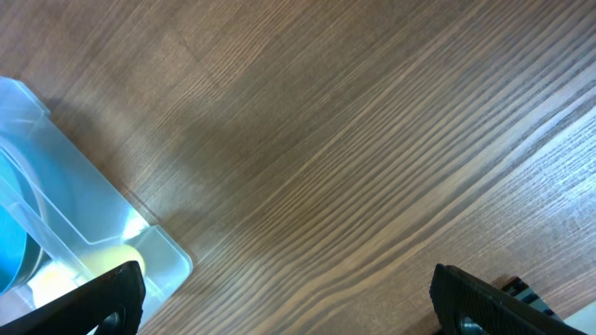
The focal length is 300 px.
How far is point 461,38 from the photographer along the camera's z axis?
11.26 inches

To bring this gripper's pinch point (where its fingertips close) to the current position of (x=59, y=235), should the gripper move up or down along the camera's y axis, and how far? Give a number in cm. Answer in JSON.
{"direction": "down", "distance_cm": 2.4}

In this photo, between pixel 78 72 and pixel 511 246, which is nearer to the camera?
pixel 511 246

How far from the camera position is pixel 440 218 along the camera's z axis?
308 mm

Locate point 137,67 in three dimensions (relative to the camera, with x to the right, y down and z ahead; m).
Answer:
(-0.187, -0.117, 0.355)

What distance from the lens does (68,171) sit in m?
0.354

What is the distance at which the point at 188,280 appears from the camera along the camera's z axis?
373 millimetres

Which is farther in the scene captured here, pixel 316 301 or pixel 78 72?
pixel 78 72

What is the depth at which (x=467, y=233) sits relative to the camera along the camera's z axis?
0.999 ft

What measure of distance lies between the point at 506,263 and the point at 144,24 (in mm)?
469

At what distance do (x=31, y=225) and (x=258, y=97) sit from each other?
0.761ft

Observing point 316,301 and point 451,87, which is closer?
point 451,87

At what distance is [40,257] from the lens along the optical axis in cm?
33.4

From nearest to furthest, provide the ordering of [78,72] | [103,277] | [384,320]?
1. [103,277]
2. [384,320]
3. [78,72]

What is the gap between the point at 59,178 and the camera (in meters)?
0.338

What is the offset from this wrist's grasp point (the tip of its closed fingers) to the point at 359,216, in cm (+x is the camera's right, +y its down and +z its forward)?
(6.9, 1.8, 22.9)

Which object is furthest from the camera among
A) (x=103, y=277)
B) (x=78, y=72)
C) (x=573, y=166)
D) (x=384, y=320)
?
(x=78, y=72)

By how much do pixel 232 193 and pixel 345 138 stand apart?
0.143 meters

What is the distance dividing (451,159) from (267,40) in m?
0.226

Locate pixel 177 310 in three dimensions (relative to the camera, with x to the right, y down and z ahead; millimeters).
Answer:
(-150, 183, 381)

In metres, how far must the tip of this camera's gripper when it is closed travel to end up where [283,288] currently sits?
0.276

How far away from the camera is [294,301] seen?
34.9 cm

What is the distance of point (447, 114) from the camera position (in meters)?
0.296

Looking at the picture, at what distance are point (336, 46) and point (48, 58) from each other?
1.184 ft

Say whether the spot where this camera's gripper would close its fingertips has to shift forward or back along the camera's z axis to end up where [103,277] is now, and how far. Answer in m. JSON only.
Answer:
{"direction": "back", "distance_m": 0.017}

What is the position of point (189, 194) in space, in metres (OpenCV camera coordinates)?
(-0.126, 0.033, 0.359)

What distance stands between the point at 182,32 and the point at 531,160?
15.21 inches
